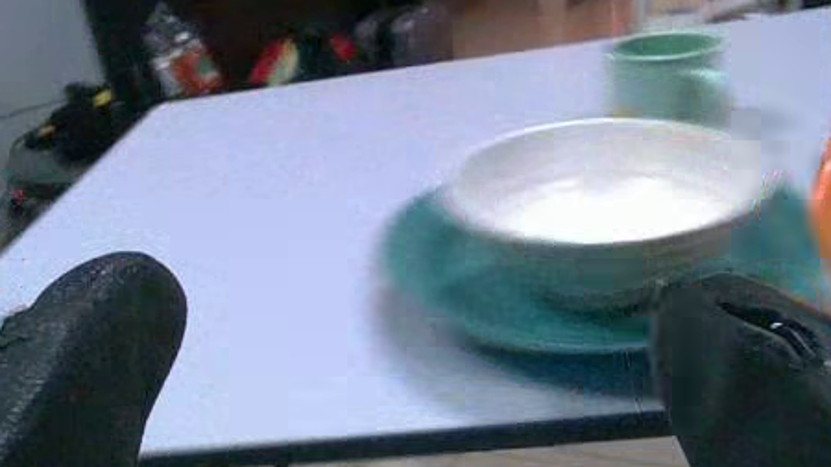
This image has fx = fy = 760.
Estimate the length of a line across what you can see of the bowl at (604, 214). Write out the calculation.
Physical size ≈ 13.7 cm
Endpoints: (451, 214), (752, 214)
Size in the image = 752 − 451 = 301 px
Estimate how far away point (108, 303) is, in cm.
7.9
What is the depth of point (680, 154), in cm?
41.1
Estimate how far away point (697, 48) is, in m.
0.55
